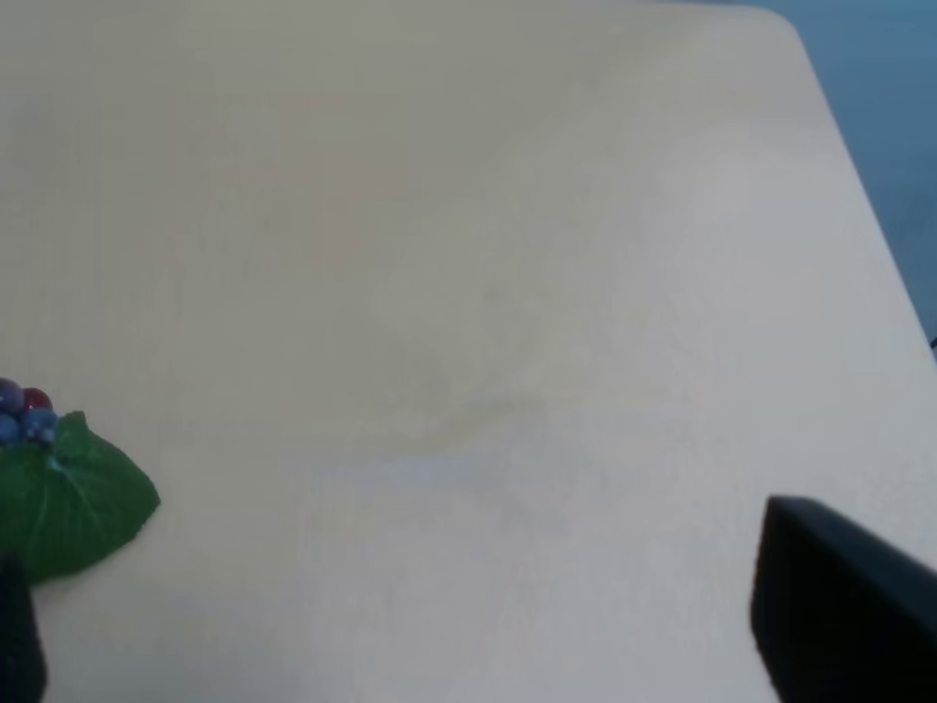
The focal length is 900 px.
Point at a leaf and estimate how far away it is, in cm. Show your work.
Location: (76, 501)
Opposite edges: (38, 449), (99, 559)
Size in pixels = sqrt((99 - 38)^2 + (559 - 449)^2) = 126 px
Actual size ≈ 5.1 cm
Depth = focal length * actual size / size in pixels = 900 * 5.1 / 126 = 36.4 cm
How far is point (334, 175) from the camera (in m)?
0.503
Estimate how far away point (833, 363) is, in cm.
45.4
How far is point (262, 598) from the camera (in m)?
0.368
